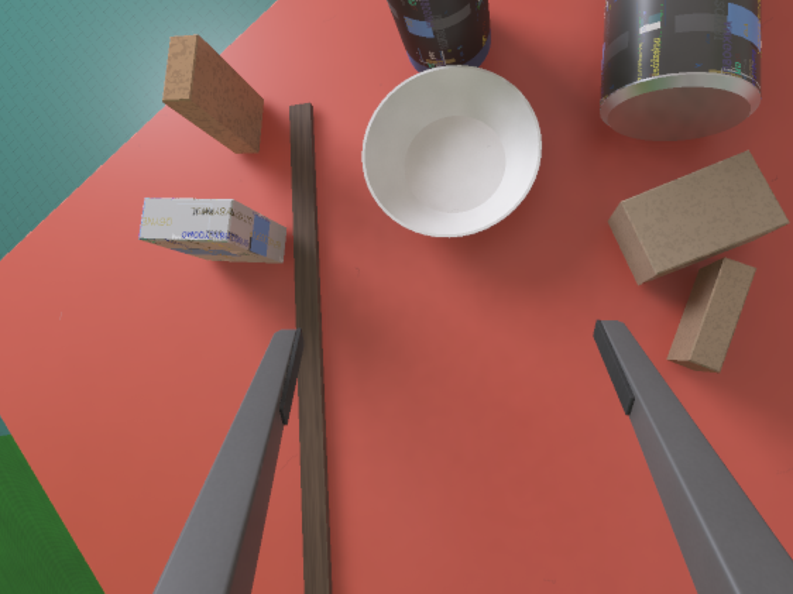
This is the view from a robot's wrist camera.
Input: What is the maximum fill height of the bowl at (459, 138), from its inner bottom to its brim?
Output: around 2.4 centimetres
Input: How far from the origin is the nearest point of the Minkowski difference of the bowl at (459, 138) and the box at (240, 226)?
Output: around 6.3 centimetres
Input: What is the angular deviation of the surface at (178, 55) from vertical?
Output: around 90 deg
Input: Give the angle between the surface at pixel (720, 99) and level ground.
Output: around 90 deg
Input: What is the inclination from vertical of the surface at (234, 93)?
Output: around 0 deg
